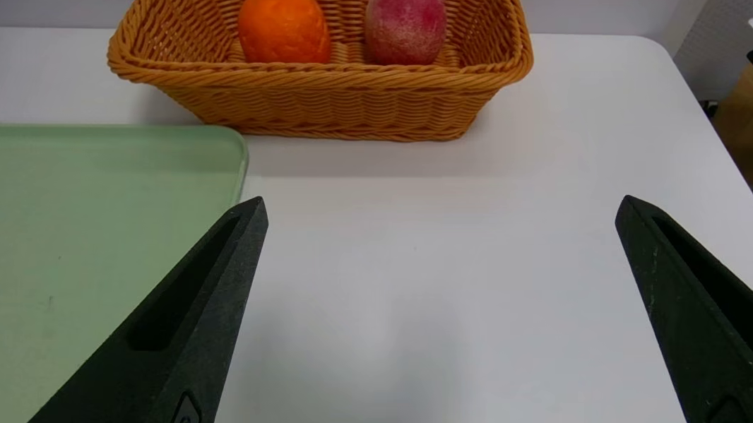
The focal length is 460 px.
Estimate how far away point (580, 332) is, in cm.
29.2
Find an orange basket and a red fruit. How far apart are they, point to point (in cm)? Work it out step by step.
Orange basket: pixel (351, 99), depth ~ 33.5 cm
Red fruit: pixel (405, 10), depth ~ 37.4 cm
Offset across the image ~ 9.4 cm
Depth offset = 37.4 - 33.5 = 3.9 cm
Distance = sqrt(offset across the image**2 + depth offset**2) = sqrt(9.4**2 + 3.9**2) = 10.2 cm
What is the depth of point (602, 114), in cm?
42.4
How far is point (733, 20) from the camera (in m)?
1.355
